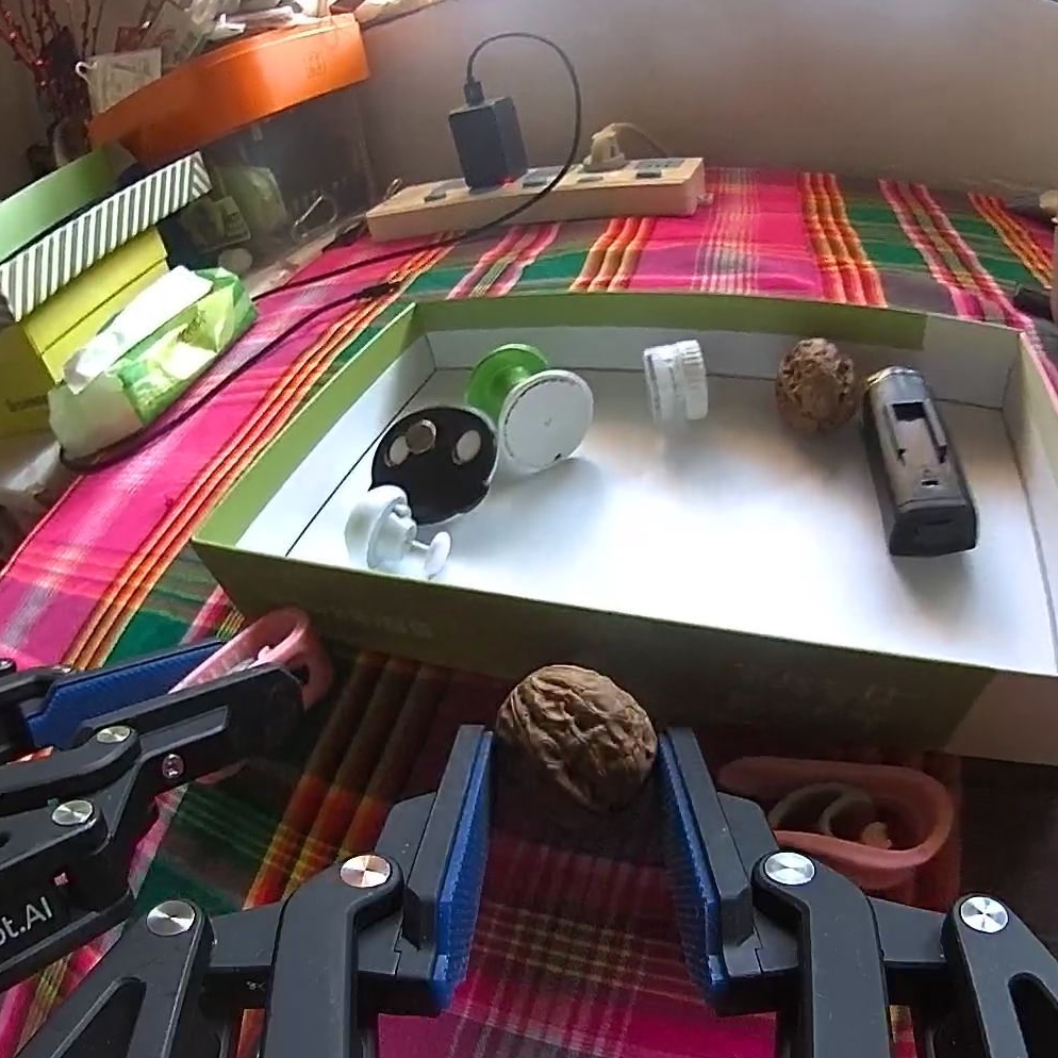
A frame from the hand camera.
What depth direction, closer to the camera or farther from it, takes the box located at (717,565) to the walnut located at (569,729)?
=> closer
Is the 60mm finger gap wide enough to fit the walnut? (Y/N)
=> Y.
right or left: to end up in the horizontal centre of the frame, which way does the box located at (717,565) move?
=> left
Toward the box located at (717,565), does the walnut need to move up or down in the image?
=> up
